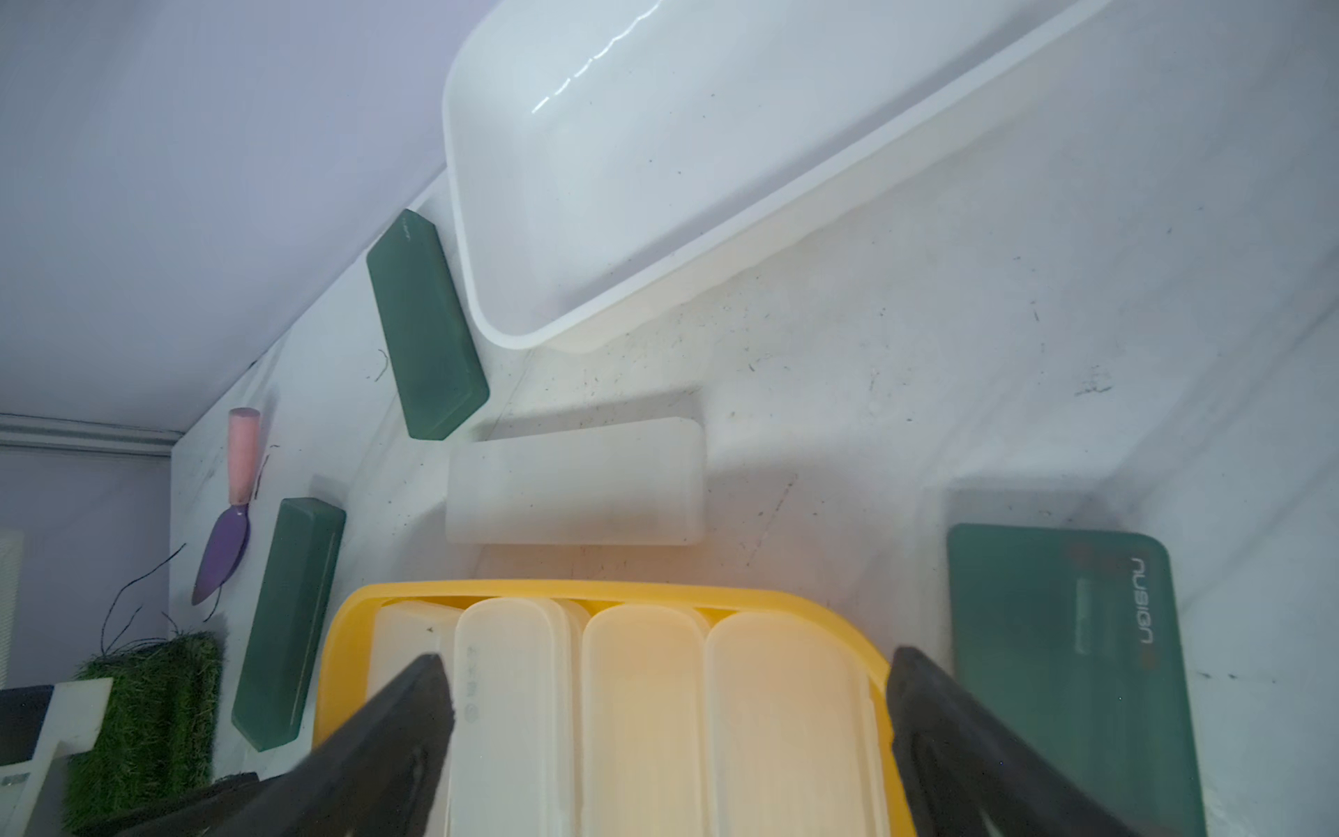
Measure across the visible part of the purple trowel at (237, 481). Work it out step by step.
True size: about 19.4 cm
Endpoints: (215, 590), (252, 409)
Size in pixels = sqrt((252 - 215)^2 + (590 - 409)^2) = 185 px
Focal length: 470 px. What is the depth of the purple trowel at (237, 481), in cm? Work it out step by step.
Distance = focal length * true size / size in pixels = 470 * 19.4 / 185 = 49.3 cm
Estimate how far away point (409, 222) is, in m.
0.423
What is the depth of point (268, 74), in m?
0.376
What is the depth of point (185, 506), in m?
0.613
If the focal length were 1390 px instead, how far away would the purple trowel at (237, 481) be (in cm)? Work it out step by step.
Distance = focal length * true size / size in pixels = 1390 * 19.4 / 185 = 145.8 cm
